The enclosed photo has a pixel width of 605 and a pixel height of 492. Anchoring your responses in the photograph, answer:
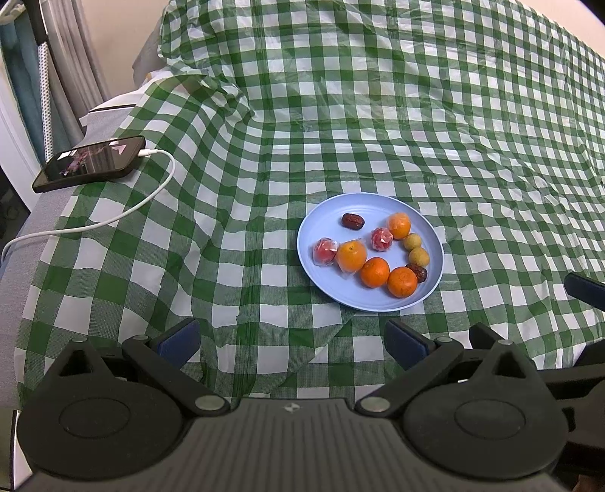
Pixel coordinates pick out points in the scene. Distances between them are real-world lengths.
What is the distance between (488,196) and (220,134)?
1.740 ft

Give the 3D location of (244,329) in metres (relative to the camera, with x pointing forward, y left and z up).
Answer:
(0.304, 0.056, -0.087)

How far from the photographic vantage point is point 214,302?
326 mm

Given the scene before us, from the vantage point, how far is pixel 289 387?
27.1 centimetres

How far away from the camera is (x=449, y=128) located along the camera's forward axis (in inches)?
21.35

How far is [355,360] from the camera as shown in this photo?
0.287 meters

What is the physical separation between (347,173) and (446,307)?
0.936ft

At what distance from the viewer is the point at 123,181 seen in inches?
10.61

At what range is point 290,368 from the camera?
0.276 meters

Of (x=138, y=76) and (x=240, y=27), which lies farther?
(x=138, y=76)

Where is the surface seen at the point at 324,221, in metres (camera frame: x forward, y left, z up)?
(0.405, -0.043, 0.045)

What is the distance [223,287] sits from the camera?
0.342m

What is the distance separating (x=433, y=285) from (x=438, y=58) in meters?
0.549

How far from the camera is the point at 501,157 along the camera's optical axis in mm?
501

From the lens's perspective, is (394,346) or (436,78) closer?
(394,346)

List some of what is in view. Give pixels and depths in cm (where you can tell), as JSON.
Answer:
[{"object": "light blue plate", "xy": [329, 219], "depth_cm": 40.8}, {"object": "cloth", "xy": [378, 113], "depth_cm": 55.7}, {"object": "black phone", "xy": [90, 162], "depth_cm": 25.9}, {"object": "white charging cable", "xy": [113, 219]}]

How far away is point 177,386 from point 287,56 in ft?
2.098

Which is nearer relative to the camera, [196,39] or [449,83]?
[196,39]
